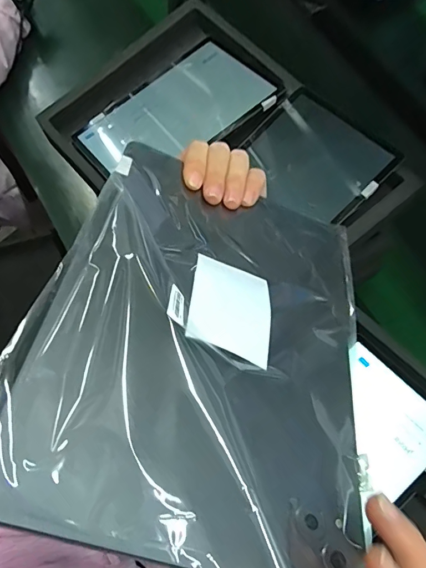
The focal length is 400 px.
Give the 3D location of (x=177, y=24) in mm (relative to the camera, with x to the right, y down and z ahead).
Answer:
(-58, -359, 681)

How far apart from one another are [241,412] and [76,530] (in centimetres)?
8.6

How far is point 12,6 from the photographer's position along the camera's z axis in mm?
944

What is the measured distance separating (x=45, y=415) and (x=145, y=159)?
194 millimetres

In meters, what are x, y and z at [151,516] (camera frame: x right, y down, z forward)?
(-0.023, 0.088, 0.135)

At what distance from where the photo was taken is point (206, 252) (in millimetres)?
252

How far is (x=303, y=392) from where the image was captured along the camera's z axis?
0.21m

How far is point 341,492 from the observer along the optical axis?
17.7cm

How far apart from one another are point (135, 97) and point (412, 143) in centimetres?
66.0

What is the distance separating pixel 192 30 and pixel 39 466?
0.70m

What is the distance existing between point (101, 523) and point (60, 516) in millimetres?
15

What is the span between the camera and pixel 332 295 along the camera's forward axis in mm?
273

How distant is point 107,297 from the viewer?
0.625ft

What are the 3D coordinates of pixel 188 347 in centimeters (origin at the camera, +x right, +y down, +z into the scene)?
(-1.2, 3.1, 18.2)

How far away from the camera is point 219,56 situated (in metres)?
0.65

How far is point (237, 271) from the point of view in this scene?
0.25 m

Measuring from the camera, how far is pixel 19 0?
3.098ft
